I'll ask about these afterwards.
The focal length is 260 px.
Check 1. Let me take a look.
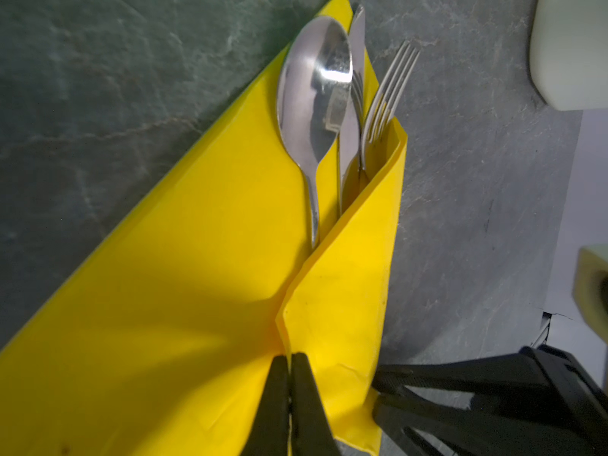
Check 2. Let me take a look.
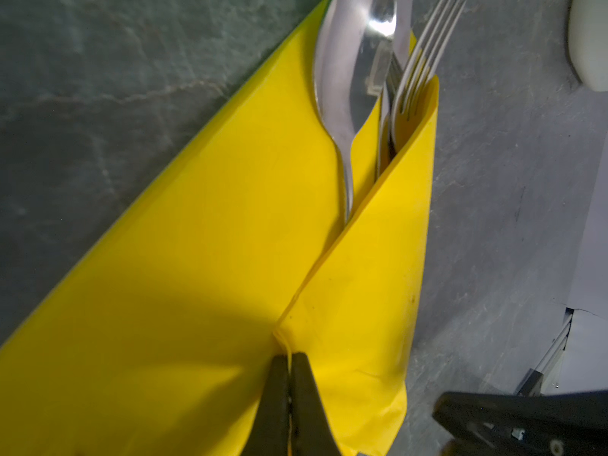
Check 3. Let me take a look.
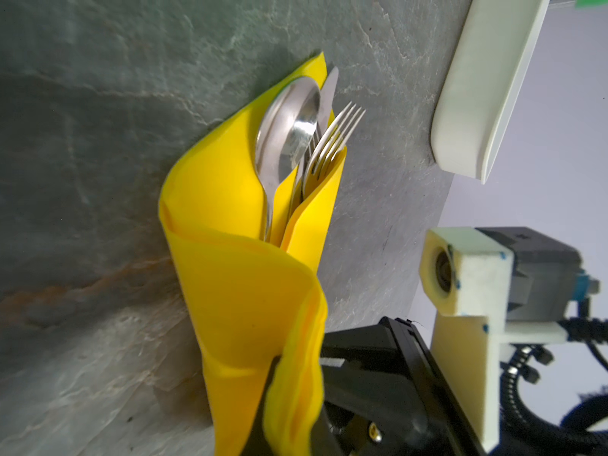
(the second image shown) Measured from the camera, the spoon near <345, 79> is 8.3 centimetres away.
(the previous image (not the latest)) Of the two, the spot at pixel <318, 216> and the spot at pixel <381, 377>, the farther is the spot at pixel <381, 377>.
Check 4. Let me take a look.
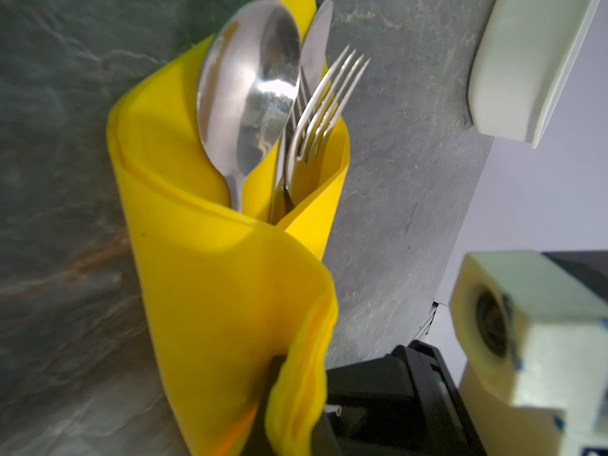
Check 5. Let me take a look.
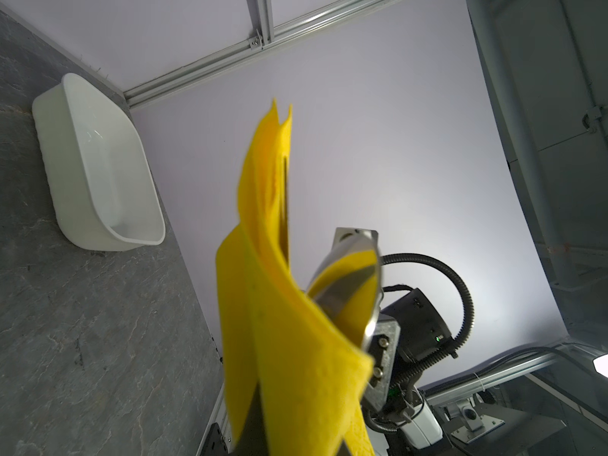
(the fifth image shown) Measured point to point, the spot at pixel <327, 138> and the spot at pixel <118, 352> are 63.4 centimetres apart.
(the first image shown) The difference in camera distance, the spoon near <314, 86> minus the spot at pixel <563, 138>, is -30.2 centimetres.
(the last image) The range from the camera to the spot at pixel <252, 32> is 64.2 centimetres.
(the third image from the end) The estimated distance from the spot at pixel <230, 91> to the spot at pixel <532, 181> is 68.7 centimetres.
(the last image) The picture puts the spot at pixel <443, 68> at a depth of 72.9 centimetres.
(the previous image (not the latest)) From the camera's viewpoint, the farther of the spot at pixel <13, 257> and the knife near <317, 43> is the knife near <317, 43>.
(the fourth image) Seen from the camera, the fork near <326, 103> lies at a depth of 11.2 centimetres.
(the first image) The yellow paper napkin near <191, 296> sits 8.3 centimetres from the camera.
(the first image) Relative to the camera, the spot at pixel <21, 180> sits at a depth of 5.7 centimetres.
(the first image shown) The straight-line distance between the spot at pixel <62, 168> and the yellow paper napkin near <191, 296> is 4.8 centimetres.
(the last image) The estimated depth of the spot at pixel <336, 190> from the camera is 73.2 centimetres.
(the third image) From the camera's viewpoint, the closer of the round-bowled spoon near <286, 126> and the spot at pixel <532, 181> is the round-bowled spoon near <286, 126>.
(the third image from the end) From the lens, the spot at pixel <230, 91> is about 9.5 centimetres away.
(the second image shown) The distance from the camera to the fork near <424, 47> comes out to 11.4 centimetres.
